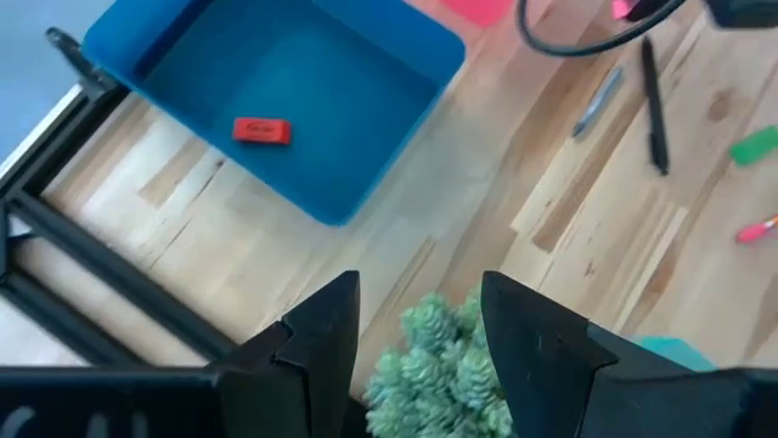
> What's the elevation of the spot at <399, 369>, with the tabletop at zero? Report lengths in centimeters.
10.2 centimetres
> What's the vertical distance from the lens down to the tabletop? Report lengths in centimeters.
35.3 centimetres
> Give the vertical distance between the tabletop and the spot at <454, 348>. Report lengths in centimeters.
11.3 centimetres
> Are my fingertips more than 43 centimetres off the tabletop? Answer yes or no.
No
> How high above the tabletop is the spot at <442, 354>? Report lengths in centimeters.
11.0 centimetres
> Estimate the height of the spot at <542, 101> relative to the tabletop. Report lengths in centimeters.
0.0 centimetres
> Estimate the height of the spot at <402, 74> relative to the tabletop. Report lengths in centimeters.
0.0 centimetres
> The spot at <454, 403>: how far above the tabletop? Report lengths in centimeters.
12.0 centimetres
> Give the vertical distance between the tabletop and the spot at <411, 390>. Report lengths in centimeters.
10.6 centimetres
